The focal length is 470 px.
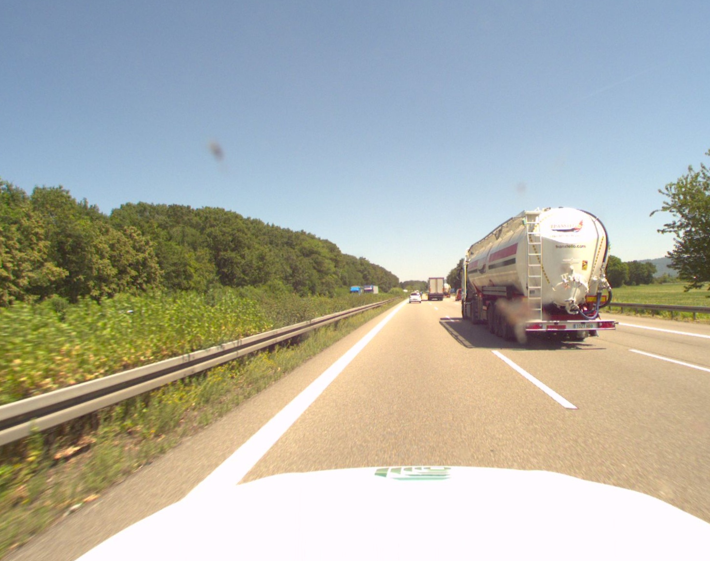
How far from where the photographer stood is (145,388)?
18.7 feet

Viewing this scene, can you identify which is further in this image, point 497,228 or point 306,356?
point 497,228

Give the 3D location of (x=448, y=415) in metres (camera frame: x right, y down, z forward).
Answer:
(1.18, 1.64, 5.69)

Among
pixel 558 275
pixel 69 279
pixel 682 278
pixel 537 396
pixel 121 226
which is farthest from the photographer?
pixel 121 226

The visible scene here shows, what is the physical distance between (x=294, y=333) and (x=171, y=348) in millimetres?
6150

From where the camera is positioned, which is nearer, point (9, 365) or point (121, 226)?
point (9, 365)

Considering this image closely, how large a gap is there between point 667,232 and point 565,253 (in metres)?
26.6

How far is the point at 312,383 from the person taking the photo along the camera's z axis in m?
8.07

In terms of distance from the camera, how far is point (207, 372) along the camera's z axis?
24.8 ft

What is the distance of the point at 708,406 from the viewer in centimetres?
556

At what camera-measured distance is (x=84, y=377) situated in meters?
5.15

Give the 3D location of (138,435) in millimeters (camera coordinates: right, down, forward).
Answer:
(-2288, 1649, 5344)

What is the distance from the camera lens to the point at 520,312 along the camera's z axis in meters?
12.6

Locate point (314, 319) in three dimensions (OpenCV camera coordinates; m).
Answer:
(-1.14, 1.20, 14.74)

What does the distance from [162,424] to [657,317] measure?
2546 cm

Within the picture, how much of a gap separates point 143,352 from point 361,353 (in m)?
6.61

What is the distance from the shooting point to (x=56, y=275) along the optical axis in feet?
174

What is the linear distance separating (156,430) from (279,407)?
1530 millimetres

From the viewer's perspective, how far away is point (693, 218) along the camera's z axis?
27.1 meters

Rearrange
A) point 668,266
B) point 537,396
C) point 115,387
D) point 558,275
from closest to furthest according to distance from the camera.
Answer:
point 115,387 → point 537,396 → point 558,275 → point 668,266

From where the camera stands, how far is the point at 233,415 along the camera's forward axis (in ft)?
20.0

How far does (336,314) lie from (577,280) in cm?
1035
